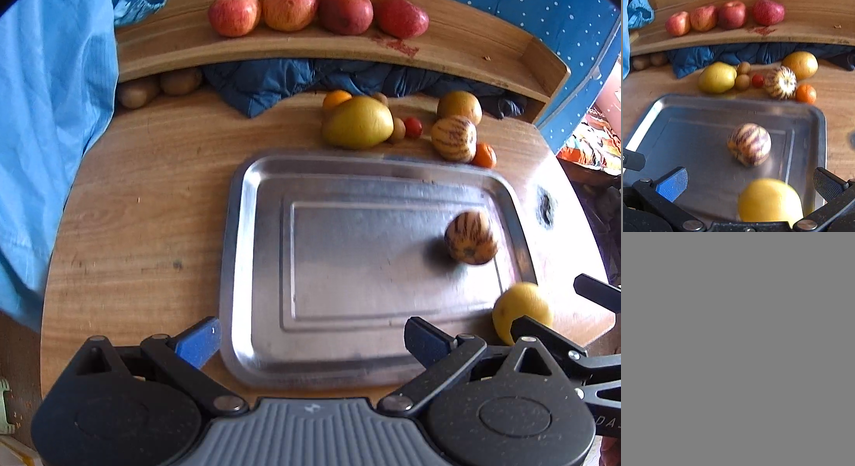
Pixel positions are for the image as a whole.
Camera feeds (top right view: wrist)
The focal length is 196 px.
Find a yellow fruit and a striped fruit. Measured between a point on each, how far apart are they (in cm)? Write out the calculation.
Yellow fruit: pixel (770, 200), depth ≈ 16.0 cm
Striped fruit: pixel (749, 144), depth ≈ 21.4 cm
Offset across the image ≈ 4.7 cm
Depth offset = 21.4 - 16.0 = 5.4 cm
Distance = √(offset across the image² + depth offset²) = √(4.7² + 5.4²) = 7.2 cm
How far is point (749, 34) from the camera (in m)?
0.362
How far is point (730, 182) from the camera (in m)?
0.231
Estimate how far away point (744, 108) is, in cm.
30.7
